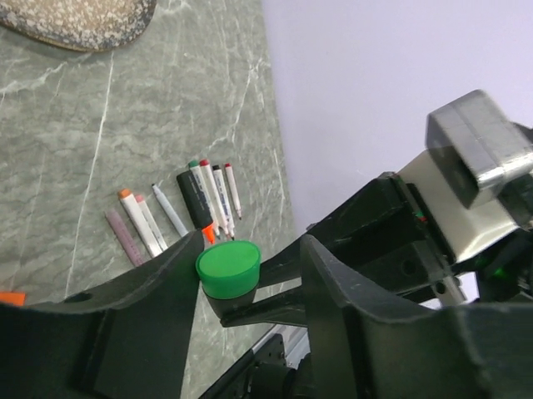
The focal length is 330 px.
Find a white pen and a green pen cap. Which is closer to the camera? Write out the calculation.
White pen: pixel (161, 199), depth ≈ 36.7 cm
Green pen cap: pixel (226, 266), depth ≈ 13.0 cm
Depths: 13.0 < 36.7
Closer to the camera: green pen cap
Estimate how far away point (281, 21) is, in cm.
69.7
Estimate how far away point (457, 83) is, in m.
0.56
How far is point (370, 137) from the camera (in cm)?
64.1
